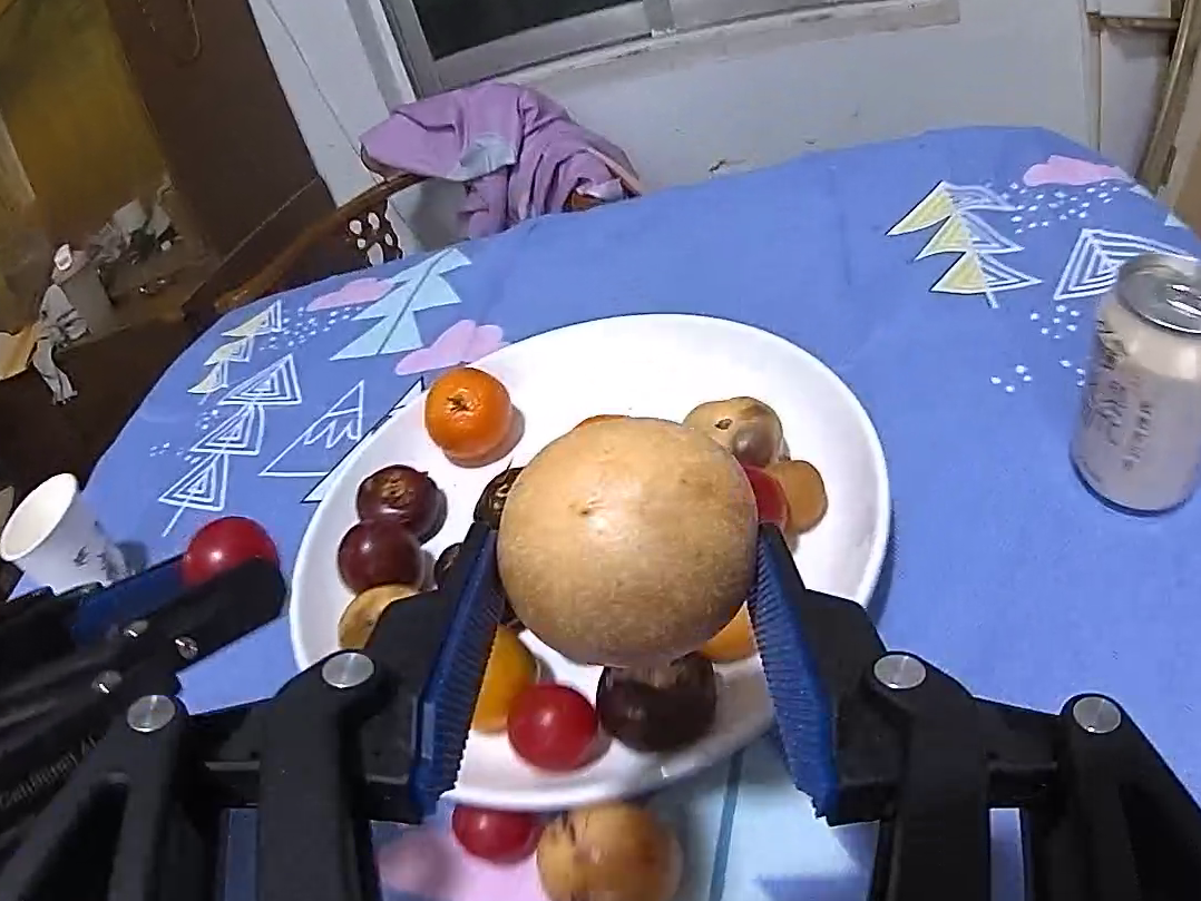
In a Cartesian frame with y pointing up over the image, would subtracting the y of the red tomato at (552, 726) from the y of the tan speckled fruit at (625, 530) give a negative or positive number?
positive

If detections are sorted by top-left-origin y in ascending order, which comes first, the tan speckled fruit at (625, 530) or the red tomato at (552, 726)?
the tan speckled fruit

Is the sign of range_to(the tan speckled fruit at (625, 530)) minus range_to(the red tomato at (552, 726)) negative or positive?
negative

